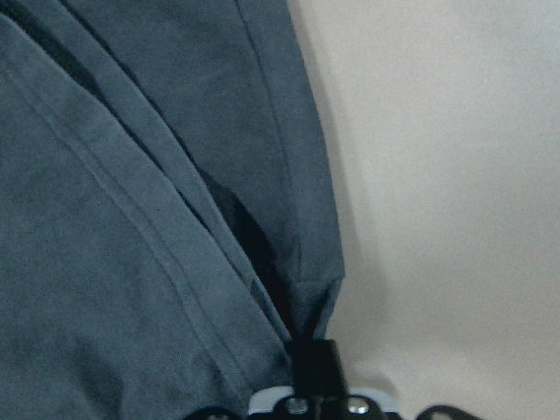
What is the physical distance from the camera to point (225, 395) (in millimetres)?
170

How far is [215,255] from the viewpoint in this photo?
170mm

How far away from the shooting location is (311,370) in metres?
0.13

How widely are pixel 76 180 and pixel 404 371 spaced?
14.5 cm

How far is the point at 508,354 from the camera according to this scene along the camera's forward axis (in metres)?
0.16

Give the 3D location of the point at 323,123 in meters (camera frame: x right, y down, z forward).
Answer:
(0.016, -0.033, 0.172)

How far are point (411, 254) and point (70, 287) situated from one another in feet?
0.43

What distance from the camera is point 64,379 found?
0.18 m

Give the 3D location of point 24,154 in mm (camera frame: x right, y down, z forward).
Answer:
(-102, -22, 181)

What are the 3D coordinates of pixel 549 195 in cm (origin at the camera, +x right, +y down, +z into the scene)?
(9.4, -0.5, 15.8)

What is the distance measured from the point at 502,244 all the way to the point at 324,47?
97 mm

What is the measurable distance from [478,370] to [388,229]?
5.9cm

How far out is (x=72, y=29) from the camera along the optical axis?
181 millimetres

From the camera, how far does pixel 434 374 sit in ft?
0.54

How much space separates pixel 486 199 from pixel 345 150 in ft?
0.17

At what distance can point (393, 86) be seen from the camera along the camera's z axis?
16.7 cm

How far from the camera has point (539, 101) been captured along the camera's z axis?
157mm

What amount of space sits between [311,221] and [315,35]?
0.07m
